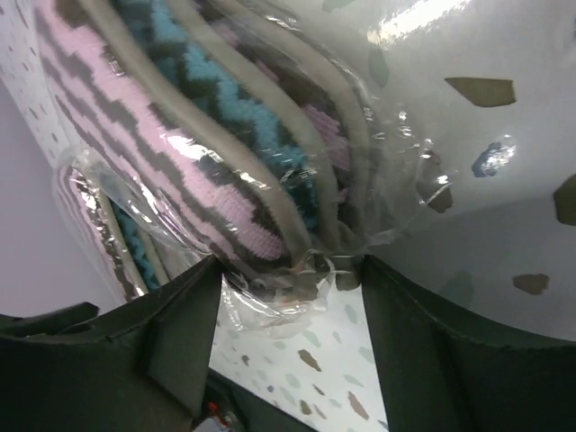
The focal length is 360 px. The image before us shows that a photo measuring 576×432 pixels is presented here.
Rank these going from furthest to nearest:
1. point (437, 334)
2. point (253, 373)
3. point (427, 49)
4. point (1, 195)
point (1, 195)
point (253, 373)
point (427, 49)
point (437, 334)

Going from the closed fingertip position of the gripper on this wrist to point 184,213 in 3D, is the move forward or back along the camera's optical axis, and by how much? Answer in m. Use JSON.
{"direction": "back", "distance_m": 0.030}

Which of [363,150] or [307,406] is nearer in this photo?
[363,150]

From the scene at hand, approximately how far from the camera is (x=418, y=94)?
107 millimetres

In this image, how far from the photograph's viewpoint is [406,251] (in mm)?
137

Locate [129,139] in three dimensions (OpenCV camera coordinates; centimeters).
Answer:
(-5.5, -2.7, 11.6)

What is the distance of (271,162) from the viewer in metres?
0.11

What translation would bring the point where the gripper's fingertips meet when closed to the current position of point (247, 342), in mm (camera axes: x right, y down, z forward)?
(-39, 84, 150)

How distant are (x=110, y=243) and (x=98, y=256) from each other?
0.113 ft

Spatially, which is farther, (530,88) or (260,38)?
(260,38)

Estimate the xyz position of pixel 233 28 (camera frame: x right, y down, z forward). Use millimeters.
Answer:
(-21, -65, 118)

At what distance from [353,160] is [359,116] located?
1.5 centimetres

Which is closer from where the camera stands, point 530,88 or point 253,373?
point 530,88

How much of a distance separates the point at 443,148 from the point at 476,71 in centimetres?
2.4

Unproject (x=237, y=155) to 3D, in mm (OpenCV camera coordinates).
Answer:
(-17, -20, 105)

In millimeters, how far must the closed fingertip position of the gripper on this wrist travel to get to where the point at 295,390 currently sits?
167

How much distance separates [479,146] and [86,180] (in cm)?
25.1

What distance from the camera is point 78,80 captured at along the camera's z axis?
0.385 feet

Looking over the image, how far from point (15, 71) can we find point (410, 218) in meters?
0.55

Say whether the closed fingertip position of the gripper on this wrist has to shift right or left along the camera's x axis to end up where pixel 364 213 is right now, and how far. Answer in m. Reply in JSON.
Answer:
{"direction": "right", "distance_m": 0.027}

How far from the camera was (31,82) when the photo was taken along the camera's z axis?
42.0 centimetres

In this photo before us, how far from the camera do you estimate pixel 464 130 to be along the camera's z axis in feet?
0.34

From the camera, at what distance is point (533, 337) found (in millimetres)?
64

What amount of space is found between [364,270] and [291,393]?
0.596 ft

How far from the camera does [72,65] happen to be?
0.381 feet

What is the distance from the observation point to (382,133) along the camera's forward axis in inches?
4.74

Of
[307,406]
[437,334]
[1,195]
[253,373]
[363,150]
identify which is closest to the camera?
[437,334]
